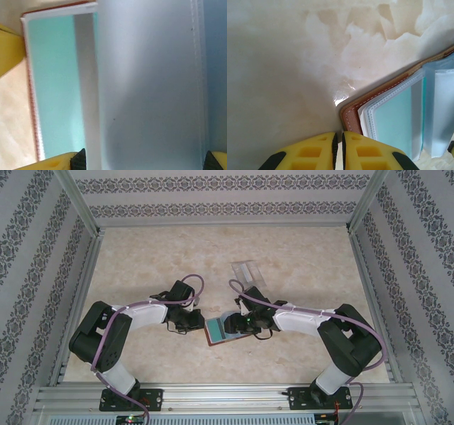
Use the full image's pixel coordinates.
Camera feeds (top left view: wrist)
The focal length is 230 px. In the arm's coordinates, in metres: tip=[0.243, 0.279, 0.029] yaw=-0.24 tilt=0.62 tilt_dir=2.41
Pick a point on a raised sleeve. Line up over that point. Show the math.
Raised sleeve: pixel (152, 91)
Where the gripper would land: (144, 163)
Gap right in the picture ≈ 0.004 m
Gap up in the picture ≈ 0.031 m
Picture right, in the arm's axes = (cos(yaw), sin(yaw)) = (cos(-0.24), sin(-0.24)) = (0.971, -0.238)
Picture up, in the arm's axes = (-sin(yaw), cos(yaw)) = (0.238, 0.971)
Move = gap right × picture right + gap up × picture up = 0.004 × (0.971, -0.238) + 0.031 × (0.238, 0.971) = (0.011, 0.029) m
New position = tip + move = (0.243, 0.279) + (0.011, 0.029) = (0.254, 0.308) m
Distance to move = √(0.011² + 0.029²) = 0.031 m
Already lined up (within 0.02 m)? 0.031 ≥ 0.02, so no
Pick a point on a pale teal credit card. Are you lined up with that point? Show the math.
Pale teal credit card: pixel (55, 85)
Where the gripper would land: (144, 163)
Gap right in the picture ≈ -0.065 m
Gap up in the picture ≈ 0.023 m
Picture right, in the arm's axes = (cos(yaw), sin(yaw)) = (cos(-0.24), sin(-0.24)) = (0.971, -0.238)
Picture up, in the arm's axes = (-sin(yaw), cos(yaw)) = (0.238, 0.971)
Move = gap right × picture right + gap up × picture up = -0.065 × (0.971, -0.238) + 0.023 × (0.238, 0.971) = (-0.058, 0.038) m
New position = tip + move = (0.243, 0.279) + (-0.058, 0.038) = (0.185, 0.317) m
Distance to move = √((-0.058)² + 0.038²) = 0.069 m
Lined up (within 0.02 m)? 0.069 ≥ 0.02, so no
